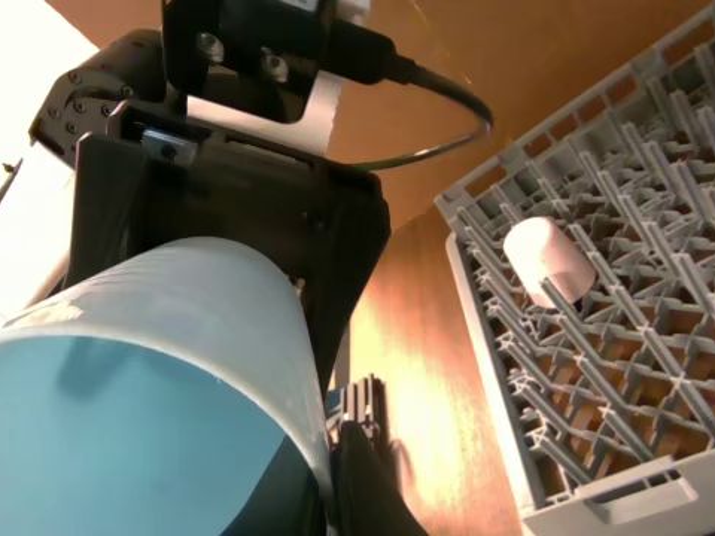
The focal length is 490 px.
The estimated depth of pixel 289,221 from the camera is 16.7 centimeters.
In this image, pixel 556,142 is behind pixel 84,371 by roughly 57.5 centimeters.
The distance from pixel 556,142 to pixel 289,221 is 62.0 centimeters.
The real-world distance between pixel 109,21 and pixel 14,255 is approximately 61.3 centimeters.
